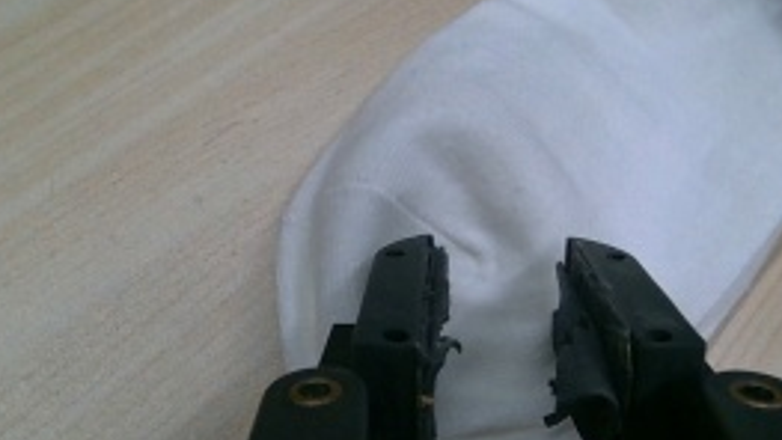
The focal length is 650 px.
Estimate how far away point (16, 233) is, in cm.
10.9
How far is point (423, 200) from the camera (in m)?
0.10
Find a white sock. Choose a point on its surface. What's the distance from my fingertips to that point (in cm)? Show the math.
Where the fingertips would meet: pixel (504, 298), depth ≈ 11.2 cm
White sock: pixel (619, 129), depth ≈ 13.0 cm
Forward = object depth - fingertip depth = 13.0 - 11.2 = 1.8 cm
Right of the fingertips ≈ 2.5 cm
Down from the fingertips ≈ -3.3 cm
Straight-line distance = sqrt(forward^2 + right^2 + down^2) = sqrt(1.8^2 + 2.5^2 + (-3.3)^2) = 4.5 cm
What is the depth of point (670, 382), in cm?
7.2
